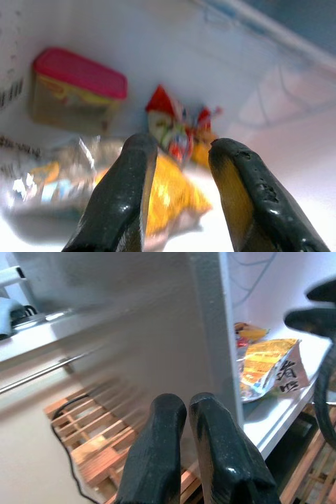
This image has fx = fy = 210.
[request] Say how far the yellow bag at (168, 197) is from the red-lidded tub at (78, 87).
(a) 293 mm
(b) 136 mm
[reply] (b)
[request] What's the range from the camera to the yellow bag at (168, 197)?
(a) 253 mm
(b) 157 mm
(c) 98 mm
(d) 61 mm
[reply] (b)
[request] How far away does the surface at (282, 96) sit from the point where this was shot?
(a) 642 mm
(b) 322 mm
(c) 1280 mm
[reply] (b)
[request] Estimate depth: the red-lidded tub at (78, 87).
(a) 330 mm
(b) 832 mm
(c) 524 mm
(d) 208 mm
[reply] (d)
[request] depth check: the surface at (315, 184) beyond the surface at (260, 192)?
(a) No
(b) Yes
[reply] (b)
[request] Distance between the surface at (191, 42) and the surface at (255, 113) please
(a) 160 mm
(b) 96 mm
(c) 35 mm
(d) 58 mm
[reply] (a)
